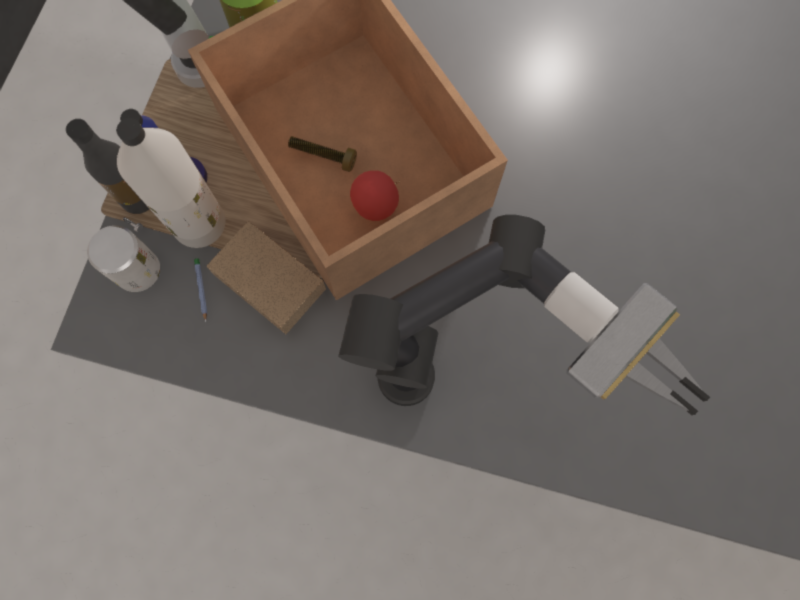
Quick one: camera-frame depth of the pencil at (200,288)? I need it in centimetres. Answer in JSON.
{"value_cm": 113}
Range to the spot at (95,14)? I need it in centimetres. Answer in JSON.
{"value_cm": 230}
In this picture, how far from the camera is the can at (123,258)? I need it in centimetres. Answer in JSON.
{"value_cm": 104}
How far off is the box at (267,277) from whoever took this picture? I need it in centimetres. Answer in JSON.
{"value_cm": 109}
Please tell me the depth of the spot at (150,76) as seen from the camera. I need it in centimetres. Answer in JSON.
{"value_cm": 224}
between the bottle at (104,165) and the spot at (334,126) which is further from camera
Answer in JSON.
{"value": "spot at (334,126)"}
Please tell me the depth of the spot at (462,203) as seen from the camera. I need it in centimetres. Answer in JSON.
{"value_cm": 106}
